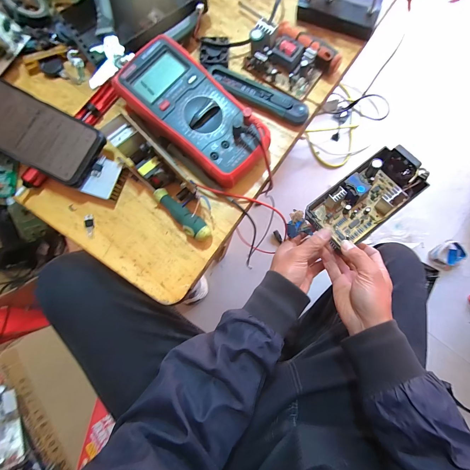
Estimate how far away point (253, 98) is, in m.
0.323
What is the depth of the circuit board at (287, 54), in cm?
33.3
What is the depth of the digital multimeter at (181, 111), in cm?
30.5
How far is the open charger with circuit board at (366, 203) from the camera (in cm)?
40.2
